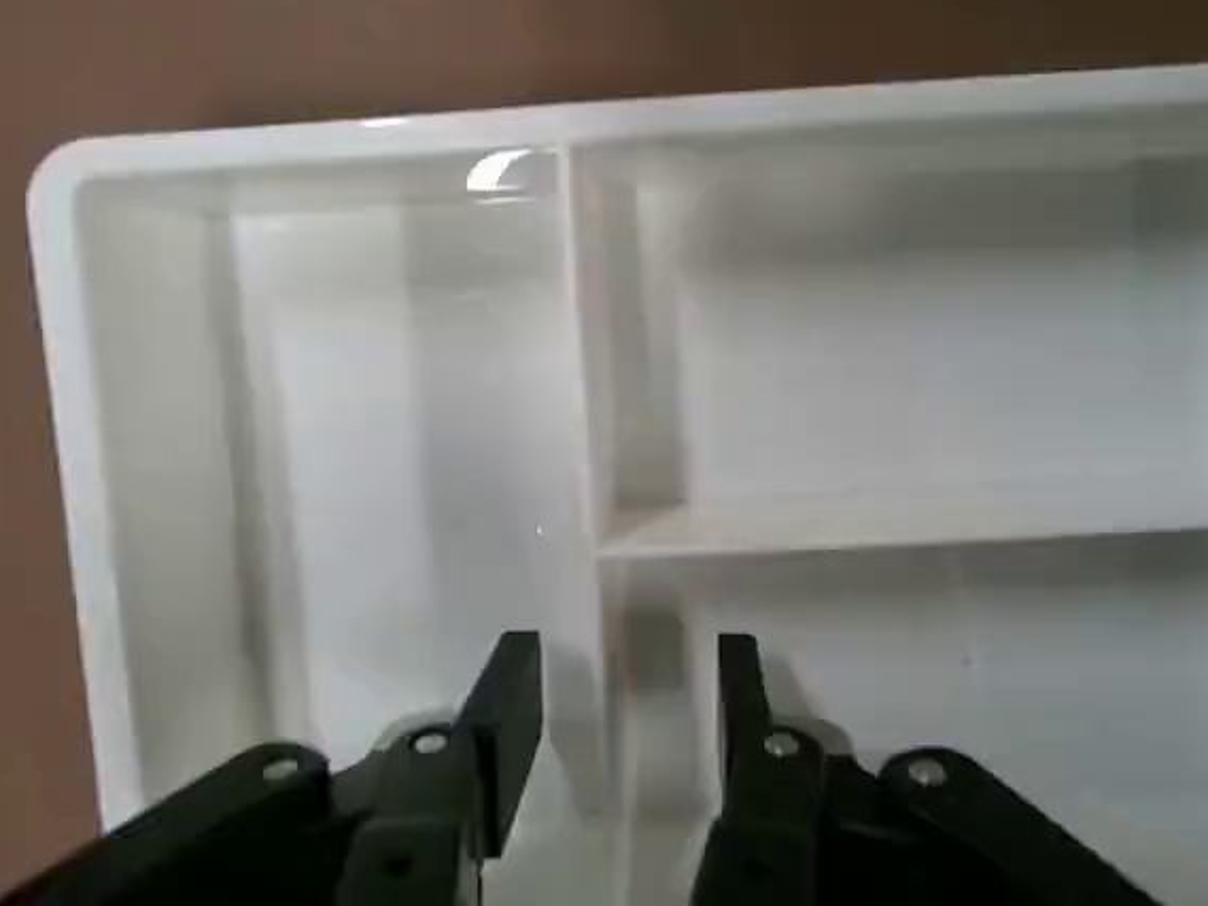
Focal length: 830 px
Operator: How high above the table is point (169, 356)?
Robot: 1.6cm.
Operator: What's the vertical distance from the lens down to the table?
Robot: 16.5cm.
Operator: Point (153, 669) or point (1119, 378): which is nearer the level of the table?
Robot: Point (1119, 378).
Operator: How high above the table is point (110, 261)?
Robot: 2.6cm.
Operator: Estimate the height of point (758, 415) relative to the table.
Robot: 0.0cm.
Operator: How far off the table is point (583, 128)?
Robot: 2.7cm.
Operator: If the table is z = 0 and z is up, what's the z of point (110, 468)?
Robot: 3.1cm.
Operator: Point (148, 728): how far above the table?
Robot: 2.9cm.
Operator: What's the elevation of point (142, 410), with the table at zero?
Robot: 2.2cm.
